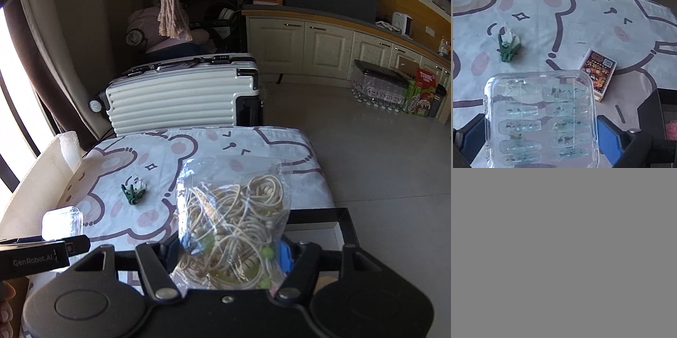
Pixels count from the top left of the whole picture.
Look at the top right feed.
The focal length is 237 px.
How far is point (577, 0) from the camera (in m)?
0.540
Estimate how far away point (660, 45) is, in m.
0.502
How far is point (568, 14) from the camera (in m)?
0.508
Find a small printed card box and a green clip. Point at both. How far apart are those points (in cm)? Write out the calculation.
Small printed card box: pixel (598, 72), depth ≈ 40.4 cm
Green clip: pixel (508, 48), depth ≈ 39.5 cm
Offset across the image ≈ 15.9 cm
Depth offset = 40.4 - 39.5 = 0.9 cm
Total distance = √(offset across the image² + depth offset²) = √(15.9² + 0.9²) = 15.9 cm
